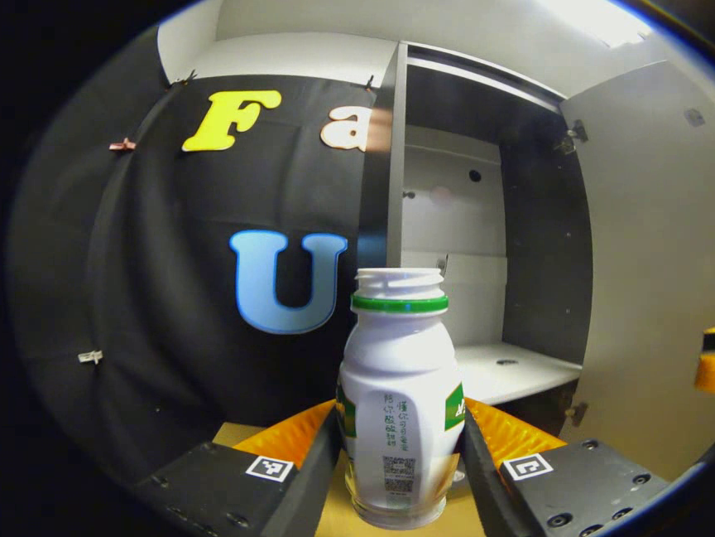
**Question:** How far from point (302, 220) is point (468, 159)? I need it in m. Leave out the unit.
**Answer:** 0.485

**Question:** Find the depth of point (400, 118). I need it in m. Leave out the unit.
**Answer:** 0.260

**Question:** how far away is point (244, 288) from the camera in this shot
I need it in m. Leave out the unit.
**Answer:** 0.676

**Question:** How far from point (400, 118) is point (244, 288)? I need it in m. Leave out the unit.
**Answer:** 0.604

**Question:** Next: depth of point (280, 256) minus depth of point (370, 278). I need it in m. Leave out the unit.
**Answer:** 0.601

